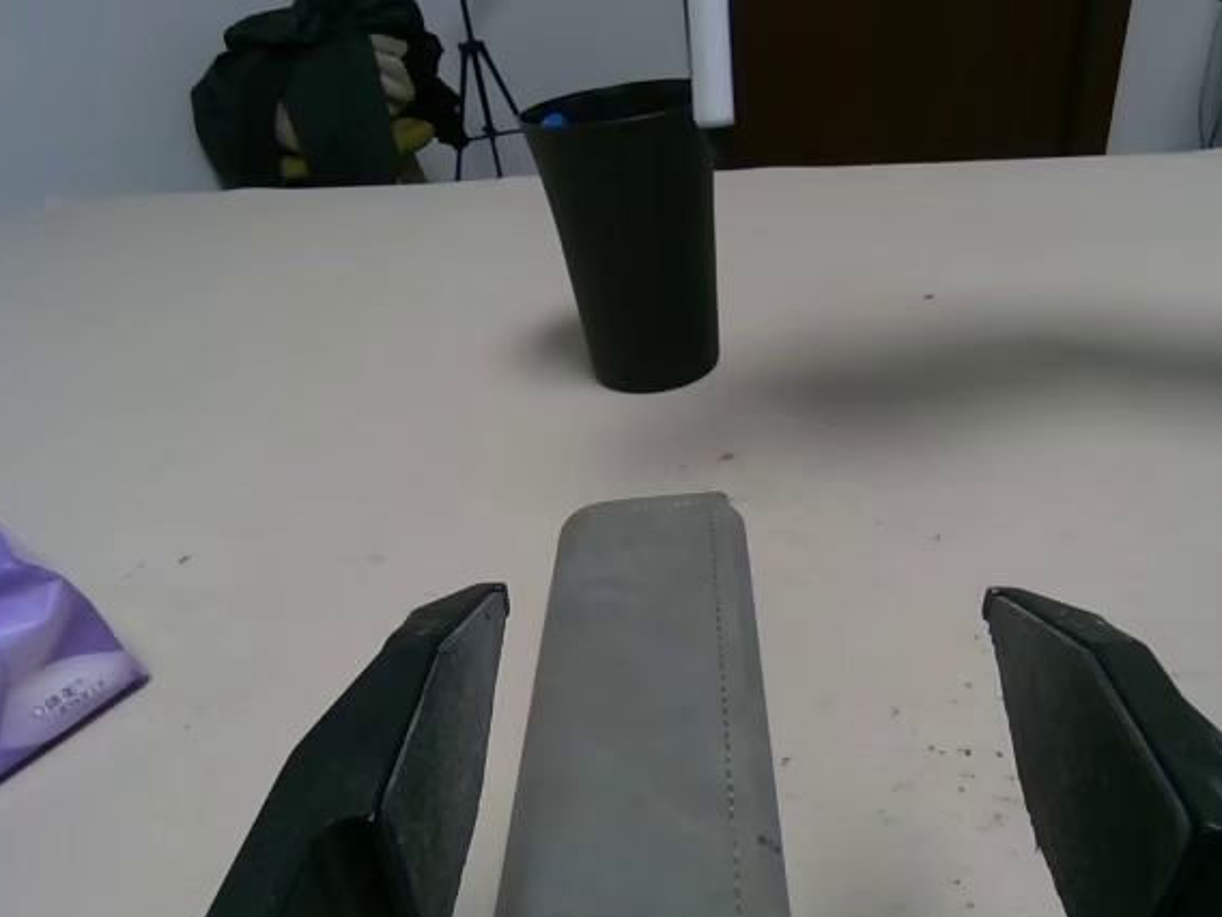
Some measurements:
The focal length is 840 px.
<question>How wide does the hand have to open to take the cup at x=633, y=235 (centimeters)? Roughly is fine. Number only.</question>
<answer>6</answer>
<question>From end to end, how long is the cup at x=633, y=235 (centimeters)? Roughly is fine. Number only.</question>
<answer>13</answer>
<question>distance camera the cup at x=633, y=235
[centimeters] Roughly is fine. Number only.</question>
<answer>33</answer>
